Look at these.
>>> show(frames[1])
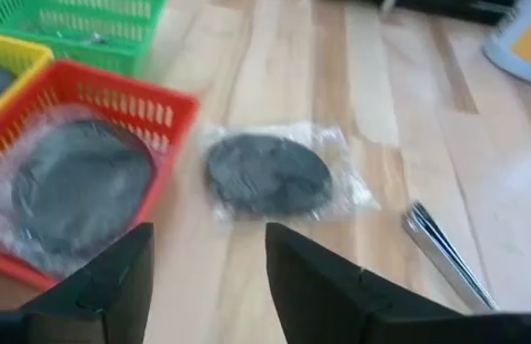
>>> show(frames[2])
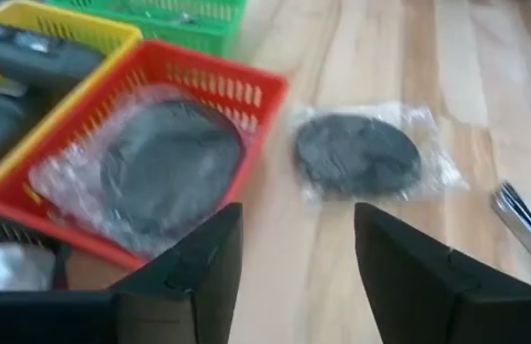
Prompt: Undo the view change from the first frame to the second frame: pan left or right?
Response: right

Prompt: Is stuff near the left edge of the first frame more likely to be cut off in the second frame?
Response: no

